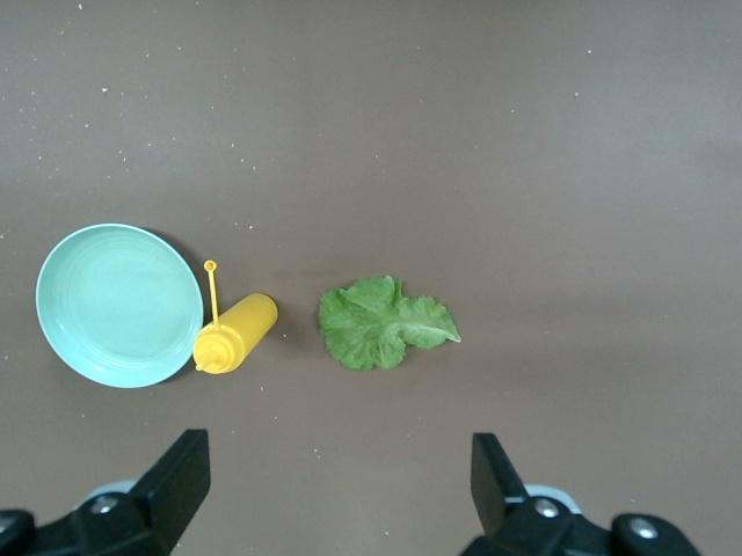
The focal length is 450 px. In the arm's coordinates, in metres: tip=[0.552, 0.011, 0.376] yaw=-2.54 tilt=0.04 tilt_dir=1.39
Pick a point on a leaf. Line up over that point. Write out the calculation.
Leaf: at (369, 323)
Where the gripper would land: (370, 287)
Gap right in the picture ≈ -0.001 m
Gap up in the picture ≈ -0.045 m
Picture right, in the arm's axes = (cos(yaw), sin(yaw)) = (cos(-2.54), sin(-2.54)) = (-0.824, -0.566)
Picture up, in the arm's axes = (-sin(yaw), cos(yaw)) = (0.566, -0.824)
Move = gap right × picture right + gap up × picture up = -0.001 × (-0.824, -0.566) + (-0.045) × (0.566, -0.824) = (-0.025, 0.038) m
New position = tip + move = (0.552, 0.011) + (-0.025, 0.038) = (0.527, 0.049) m
Length of the move = √((-0.025)² + 0.038²) = 0.045 m
Lined up to begin with (within 0.02 m)? 0.045 ≥ 0.02, so no
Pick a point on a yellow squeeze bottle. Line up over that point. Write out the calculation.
Yellow squeeze bottle: at (225, 341)
Where the gripper would land: (370, 287)
Gap right in the picture ≈ -0.125 m
Gap up in the picture ≈ -0.026 m
Picture right, in the arm's axes = (cos(yaw), sin(yaw)) = (cos(-2.54), sin(-2.54)) = (-0.824, -0.566)
Picture up, in the arm's axes = (-sin(yaw), cos(yaw)) = (0.566, -0.824)
Move = gap right × picture right + gap up × picture up = -0.125 × (-0.824, -0.566) + (-0.026) × (0.566, -0.824) = (0.088, 0.092) m
New position = tip + move = (0.552, 0.011) + (0.088, 0.092) = (0.640, 0.103) m
Length of the move = √(0.088² + 0.092²) = 0.127 m
Lined up to begin with (within 0.02 m)? 0.127 ≥ 0.02, so no
